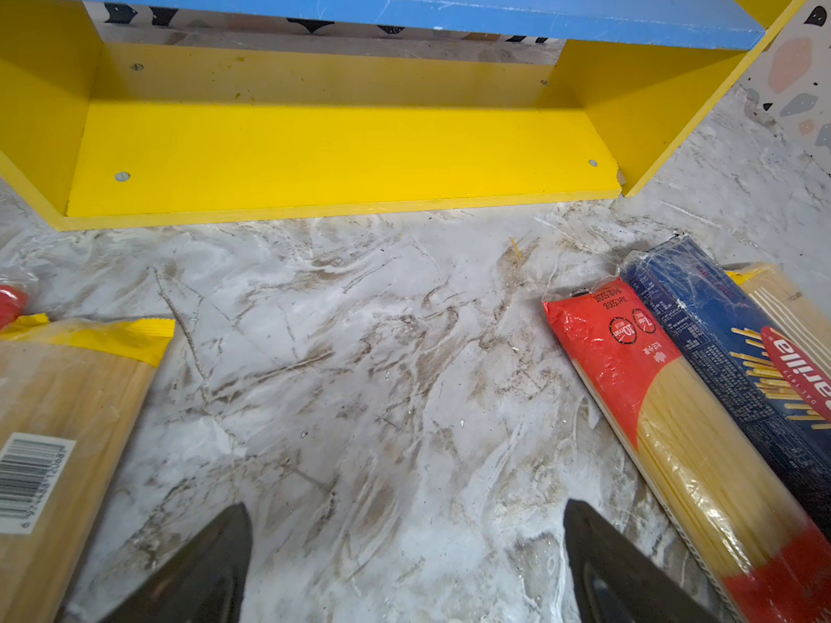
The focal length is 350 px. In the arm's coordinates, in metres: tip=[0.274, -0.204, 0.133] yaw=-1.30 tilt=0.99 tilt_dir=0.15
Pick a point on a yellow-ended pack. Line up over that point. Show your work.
Yellow-ended pack: at (26, 431)
Going straight down, the gripper lands at: (368, 535)
Gap right in the picture ≈ -0.168 m
Gap up in the picture ≈ 0.042 m
Picture right, in the arm's axes = (cos(yaw), sin(yaw)) = (cos(-1.30), sin(-1.30)) = (0.267, -0.964)
Picture up, in the arm's axes = (-sin(yaw), cos(yaw)) = (0.964, 0.267)
Move = gap right × picture right + gap up × picture up = -0.168 × (0.267, -0.964) + 0.042 × (0.964, 0.267) = (-0.004, 0.173) m
Target = tip + move = (0.274, -0.204) + (-0.004, 0.173) = (0.270, -0.031) m
Distance to move = √((-0.004)² + 0.173²) = 0.173 m
Lined up before moving (within 0.02 m)? 0.173 ≥ 0.02, so no
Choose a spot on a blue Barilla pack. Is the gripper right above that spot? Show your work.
Blue Barilla pack: at (782, 378)
Going straight down, the gripper lands at: (368, 535)
Gap right in the picture ≈ 0.287 m
Gap up in the picture ≈ 0.088 m
Picture right, in the arm's axes = (cos(yaw), sin(yaw)) = (cos(-1.30), sin(-1.30)) = (0.267, -0.964)
Picture up, in the arm's axes = (-sin(yaw), cos(yaw)) = (0.964, 0.267)
Move = gap right × picture right + gap up × picture up = 0.287 × (0.267, -0.964) + 0.088 × (0.964, 0.267) = (0.161, -0.253) m
Target = tip + move = (0.274, -0.204) + (0.161, -0.253) = (0.435, -0.457) m
Distance to move = √(0.161² + (-0.253)²) = 0.300 m
Lined up (within 0.02 m)? 0.300 ≥ 0.02, so no
